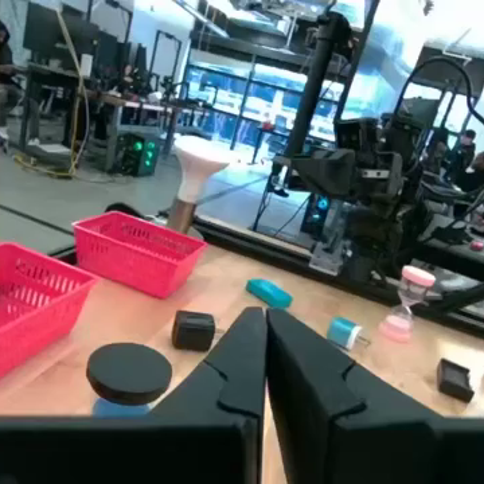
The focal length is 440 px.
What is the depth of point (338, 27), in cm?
116.0
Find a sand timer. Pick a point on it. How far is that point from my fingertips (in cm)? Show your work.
Where the fingertips would meet: at (263, 322), depth ≈ 11.0 cm
Sand timer: at (417, 280), depth ≈ 57.8 cm
Forward = object depth - fingertip depth = 57.8 - 11.0 = 46.8 cm
Right of the fingertips ≈ 24.9 cm
Down from the fingertips ≈ 2.6 cm
Straight-line distance = sqrt(forward^2 + right^2 + down^2) = sqrt(46.8^2 + 24.9^2 + 2.6^2) = 53.1 cm
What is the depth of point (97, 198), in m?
3.675
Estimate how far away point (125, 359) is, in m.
0.241
